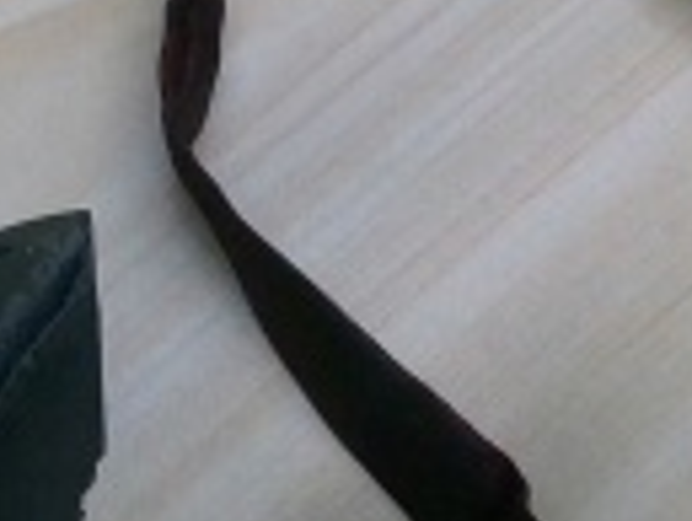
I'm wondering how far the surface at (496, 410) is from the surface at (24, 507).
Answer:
83 millimeters
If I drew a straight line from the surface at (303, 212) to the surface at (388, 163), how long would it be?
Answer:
15 millimeters
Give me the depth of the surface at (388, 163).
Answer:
168 millimeters
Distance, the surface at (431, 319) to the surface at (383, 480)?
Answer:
23 millimeters
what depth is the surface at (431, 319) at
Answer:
158 millimeters
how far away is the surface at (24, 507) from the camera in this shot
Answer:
82 millimeters
